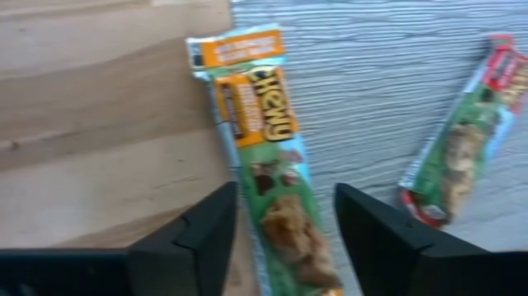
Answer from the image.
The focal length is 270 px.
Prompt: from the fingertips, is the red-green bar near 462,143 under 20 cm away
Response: Yes

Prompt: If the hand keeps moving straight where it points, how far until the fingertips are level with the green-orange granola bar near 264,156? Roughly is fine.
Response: 1 cm

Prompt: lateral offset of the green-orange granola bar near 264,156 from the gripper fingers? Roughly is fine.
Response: 1 cm left

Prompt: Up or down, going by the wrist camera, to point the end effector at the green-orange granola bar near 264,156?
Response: Up

